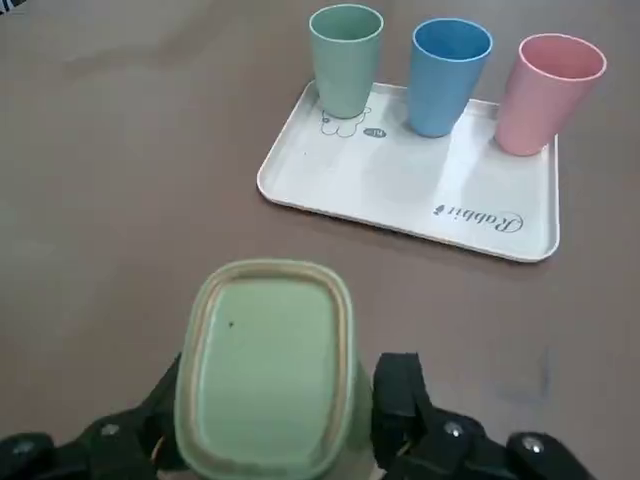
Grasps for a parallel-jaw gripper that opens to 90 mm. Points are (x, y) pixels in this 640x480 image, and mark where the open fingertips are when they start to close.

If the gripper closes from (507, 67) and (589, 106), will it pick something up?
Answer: Yes

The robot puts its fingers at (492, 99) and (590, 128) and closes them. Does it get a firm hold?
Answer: No

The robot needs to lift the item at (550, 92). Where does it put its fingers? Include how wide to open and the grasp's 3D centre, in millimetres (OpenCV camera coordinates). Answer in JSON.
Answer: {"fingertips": [[503, 70], [595, 98]], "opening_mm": 90, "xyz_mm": [225, -161, 384]}

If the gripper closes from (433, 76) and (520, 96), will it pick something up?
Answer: No

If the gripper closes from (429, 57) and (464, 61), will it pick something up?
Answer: No

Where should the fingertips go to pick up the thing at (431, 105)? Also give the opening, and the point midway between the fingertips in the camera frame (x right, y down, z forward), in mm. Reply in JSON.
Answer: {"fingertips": [[402, 59], [489, 73]], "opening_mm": 90, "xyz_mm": [128, -186, 403]}

